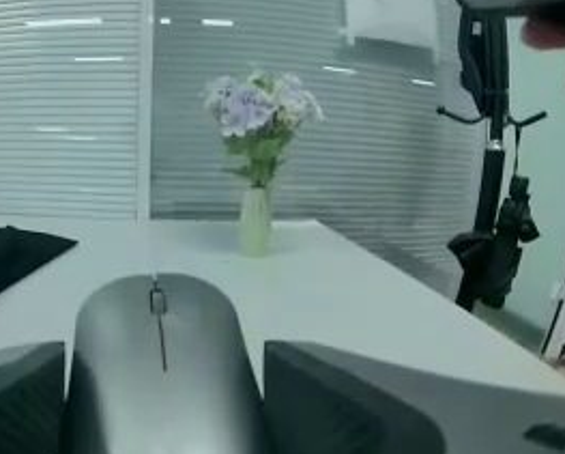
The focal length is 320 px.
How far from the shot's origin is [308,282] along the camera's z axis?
1.681ft

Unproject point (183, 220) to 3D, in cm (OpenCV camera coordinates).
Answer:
(-24.0, -1.3, 77.5)

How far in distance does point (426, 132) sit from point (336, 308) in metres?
0.758

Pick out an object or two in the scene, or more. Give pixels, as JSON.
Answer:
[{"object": "mouse", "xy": [164, 427]}]

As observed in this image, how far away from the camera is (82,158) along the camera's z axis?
671mm

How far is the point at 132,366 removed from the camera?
0.082 metres

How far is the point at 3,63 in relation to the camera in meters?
0.530

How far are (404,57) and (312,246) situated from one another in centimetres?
63.6

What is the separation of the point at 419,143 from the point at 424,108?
4.01 inches

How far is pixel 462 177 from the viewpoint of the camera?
42.21 inches

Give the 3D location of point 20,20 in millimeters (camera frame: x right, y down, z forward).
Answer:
(-612, -520, 516)

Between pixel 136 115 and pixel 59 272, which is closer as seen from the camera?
pixel 59 272

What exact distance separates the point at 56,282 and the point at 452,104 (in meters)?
1.145

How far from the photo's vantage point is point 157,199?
0.766 m

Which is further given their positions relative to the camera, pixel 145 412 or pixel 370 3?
pixel 370 3

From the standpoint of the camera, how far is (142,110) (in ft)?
2.229

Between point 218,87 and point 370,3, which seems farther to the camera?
point 370,3

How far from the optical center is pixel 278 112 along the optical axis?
1.451ft
